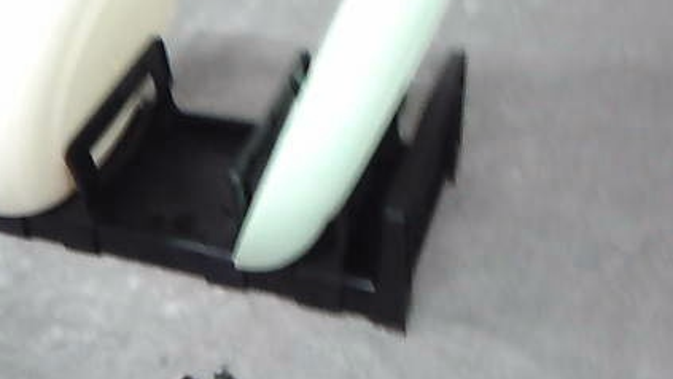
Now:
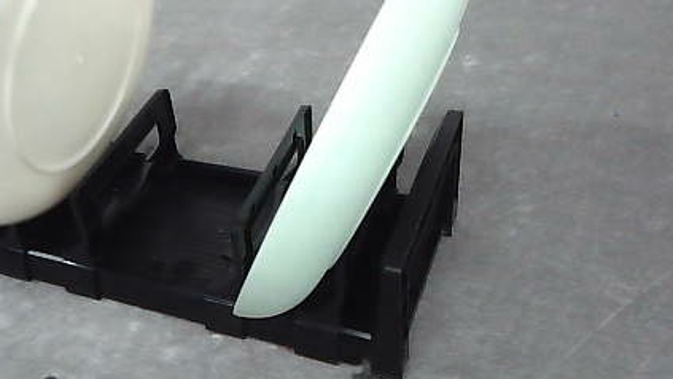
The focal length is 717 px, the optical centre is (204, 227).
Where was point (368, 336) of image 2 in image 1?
[370, 287]
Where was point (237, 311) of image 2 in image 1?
[238, 265]
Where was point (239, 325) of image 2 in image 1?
[240, 278]
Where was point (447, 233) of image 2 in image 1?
[451, 180]
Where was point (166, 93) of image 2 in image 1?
[160, 43]
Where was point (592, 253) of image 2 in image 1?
[599, 198]
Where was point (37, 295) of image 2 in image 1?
[36, 252]
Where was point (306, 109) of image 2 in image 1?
[304, 56]
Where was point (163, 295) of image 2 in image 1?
[162, 250]
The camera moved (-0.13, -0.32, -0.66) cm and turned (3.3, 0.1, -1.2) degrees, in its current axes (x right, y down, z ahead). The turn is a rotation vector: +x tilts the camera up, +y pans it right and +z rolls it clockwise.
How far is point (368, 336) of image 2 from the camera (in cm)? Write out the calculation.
In image 1: (370, 287)
Lens distortion: small
Corrected for the turn = (370, 287) rotated by (-3.3, -0.1, 1.2) degrees = (368, 332)
Parallax in y = 332 − 336 = -4 px, too small to triangulate
Estimated depth ≈ 34.7 cm
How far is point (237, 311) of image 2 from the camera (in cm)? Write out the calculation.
In image 1: (238, 265)
Lens distortion: small
Corrected for the turn = (238, 265) rotated by (-3.3, -0.1, 1.2) degrees = (236, 307)
Parallax in y = 307 − 311 = -4 px, too small to triangulate
Estimated depth ≈ 30.8 cm
